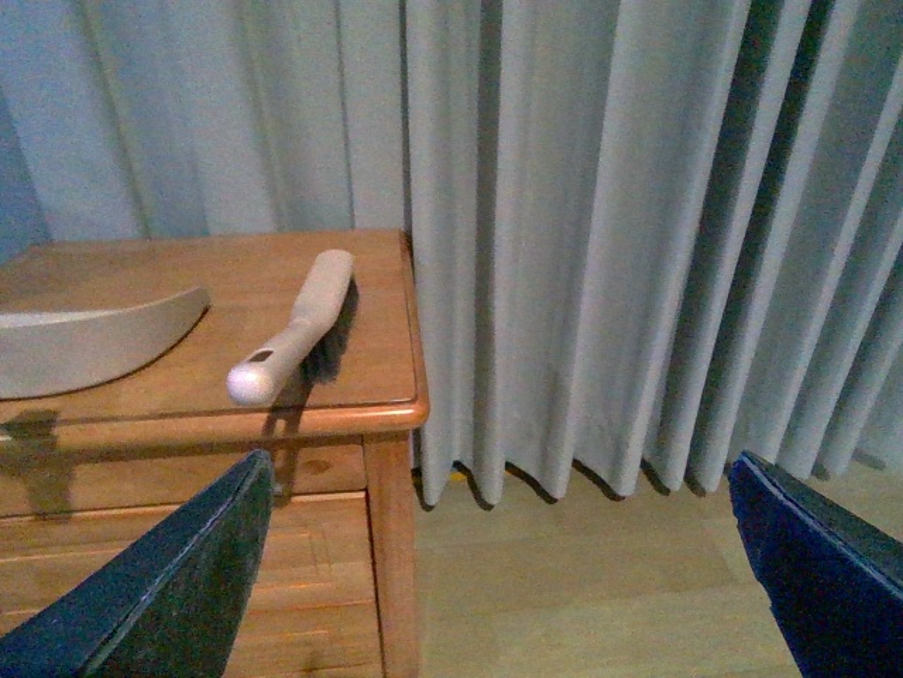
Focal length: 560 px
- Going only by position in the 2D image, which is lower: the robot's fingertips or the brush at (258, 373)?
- The robot's fingertips.
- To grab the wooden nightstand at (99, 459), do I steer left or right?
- Left.
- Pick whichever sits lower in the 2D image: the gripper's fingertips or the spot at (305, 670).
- The spot at (305, 670).
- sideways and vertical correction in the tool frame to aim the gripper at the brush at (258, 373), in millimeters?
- 119 mm left / 106 mm down.
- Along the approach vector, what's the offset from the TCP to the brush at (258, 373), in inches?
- Roughly 7.7 in.
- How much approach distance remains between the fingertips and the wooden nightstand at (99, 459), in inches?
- Roughly 9.9 in.
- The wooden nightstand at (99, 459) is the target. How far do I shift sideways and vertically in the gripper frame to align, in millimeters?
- 280 mm left / 221 mm down.
